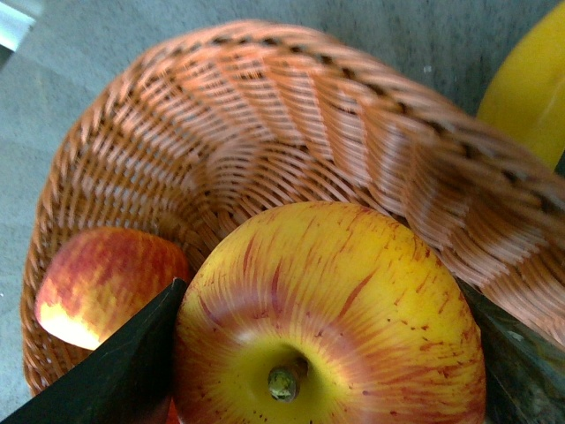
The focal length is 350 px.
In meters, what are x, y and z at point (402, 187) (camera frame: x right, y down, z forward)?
(0.050, -0.012, 0.146)

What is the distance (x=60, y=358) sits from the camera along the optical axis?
0.648 ft

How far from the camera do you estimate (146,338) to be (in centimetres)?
7.2

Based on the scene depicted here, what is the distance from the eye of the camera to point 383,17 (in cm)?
20.6

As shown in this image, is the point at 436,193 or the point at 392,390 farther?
the point at 436,193

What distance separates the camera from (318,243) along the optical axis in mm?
71

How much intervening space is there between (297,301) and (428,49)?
0.594ft

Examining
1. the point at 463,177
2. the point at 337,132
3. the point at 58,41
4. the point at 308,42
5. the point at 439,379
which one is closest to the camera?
the point at 439,379

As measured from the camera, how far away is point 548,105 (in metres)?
0.13

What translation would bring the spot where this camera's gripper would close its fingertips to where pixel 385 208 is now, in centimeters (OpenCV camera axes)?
(4.0, -2.6, 6.4)

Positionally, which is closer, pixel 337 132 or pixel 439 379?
pixel 439 379

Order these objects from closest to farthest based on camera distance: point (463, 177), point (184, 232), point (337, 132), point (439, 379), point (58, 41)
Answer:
point (439, 379) → point (463, 177) → point (337, 132) → point (184, 232) → point (58, 41)

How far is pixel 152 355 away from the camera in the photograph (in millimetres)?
73

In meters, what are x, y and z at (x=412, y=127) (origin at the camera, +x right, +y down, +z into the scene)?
(0.043, -0.029, 0.114)

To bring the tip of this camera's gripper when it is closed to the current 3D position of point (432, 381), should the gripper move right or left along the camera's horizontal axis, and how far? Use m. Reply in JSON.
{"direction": "right", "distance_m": 0.018}

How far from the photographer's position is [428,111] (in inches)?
4.39

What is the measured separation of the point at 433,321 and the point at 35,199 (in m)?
0.39

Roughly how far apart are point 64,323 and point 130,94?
4.65 inches

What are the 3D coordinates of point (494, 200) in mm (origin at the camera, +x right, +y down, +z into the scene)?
(64, -5, 105)

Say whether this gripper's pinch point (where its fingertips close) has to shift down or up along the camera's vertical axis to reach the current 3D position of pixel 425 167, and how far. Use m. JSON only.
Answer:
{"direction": "up", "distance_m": 0.039}

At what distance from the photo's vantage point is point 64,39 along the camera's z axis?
0.36m

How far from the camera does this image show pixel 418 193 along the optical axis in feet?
0.45

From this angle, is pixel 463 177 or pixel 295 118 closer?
pixel 463 177

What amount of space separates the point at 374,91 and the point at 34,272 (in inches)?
8.25

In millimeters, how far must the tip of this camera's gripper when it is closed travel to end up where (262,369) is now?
33

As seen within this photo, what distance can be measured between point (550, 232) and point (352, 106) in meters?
0.08
